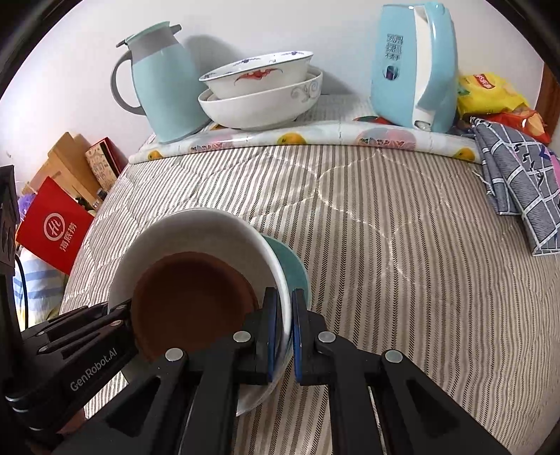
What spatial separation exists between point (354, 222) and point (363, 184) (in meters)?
0.05

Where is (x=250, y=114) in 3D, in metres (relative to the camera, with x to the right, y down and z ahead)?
(-0.038, -0.146, 0.251)

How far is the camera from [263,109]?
0.802ft

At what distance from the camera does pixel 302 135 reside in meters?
0.26

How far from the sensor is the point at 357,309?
15.6 centimetres

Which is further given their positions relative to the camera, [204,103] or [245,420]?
[204,103]

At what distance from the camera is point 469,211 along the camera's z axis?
7.03 inches

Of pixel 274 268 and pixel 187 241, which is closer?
pixel 274 268

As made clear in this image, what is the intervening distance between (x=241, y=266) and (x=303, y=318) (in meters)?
0.06

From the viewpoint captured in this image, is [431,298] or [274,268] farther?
[431,298]

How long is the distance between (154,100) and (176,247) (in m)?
0.32

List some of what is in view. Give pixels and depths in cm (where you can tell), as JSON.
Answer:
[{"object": "teal plate", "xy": [294, 267]}, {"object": "checked cloth", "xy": [520, 182]}, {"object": "fruit-print mat", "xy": [315, 138], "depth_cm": 25.9}, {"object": "white bowl", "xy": [195, 228], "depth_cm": 13.2}, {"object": "red bag", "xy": [53, 228]}, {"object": "blue kettle", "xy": [414, 65]}]

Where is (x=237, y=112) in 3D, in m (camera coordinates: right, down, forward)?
(-0.055, -0.148, 0.249)

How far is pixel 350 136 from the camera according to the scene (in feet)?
0.81

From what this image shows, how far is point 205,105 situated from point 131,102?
38.7 cm

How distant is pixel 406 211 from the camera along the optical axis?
0.640ft

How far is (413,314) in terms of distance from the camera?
0.464ft

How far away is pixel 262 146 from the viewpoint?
0.29 m
